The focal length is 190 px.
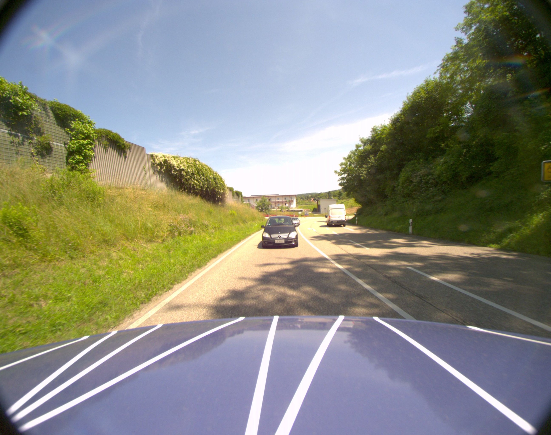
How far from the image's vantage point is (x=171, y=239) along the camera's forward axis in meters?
9.25

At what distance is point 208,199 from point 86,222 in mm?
15370

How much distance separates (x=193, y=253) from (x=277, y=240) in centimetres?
406

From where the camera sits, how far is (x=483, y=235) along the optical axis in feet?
28.9

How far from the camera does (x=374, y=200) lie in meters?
30.0

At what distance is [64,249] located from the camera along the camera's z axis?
4875mm

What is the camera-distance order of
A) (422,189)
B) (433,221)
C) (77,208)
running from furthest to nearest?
(422,189)
(433,221)
(77,208)

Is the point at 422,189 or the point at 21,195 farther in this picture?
the point at 422,189

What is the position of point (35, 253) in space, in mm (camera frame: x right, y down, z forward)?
(-5363, 757, 4309)

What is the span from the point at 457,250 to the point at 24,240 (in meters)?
13.3

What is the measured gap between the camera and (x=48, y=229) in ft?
15.2

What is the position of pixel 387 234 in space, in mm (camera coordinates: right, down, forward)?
(8057, 1053, 14083)

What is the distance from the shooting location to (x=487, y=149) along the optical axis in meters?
13.2

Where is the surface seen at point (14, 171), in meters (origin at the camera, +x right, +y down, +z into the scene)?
(-8.80, -1.62, 6.49)

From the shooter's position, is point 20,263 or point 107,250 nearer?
point 20,263

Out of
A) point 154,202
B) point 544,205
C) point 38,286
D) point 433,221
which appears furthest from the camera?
point 433,221

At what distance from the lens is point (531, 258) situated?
20.2 ft

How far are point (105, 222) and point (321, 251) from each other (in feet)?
28.2

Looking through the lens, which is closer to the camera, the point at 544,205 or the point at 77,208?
the point at 77,208

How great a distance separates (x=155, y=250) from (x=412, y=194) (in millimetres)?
22342

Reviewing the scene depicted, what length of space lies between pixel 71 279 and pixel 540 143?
638 inches

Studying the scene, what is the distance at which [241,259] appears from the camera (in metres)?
7.75

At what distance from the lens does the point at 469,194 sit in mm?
11834
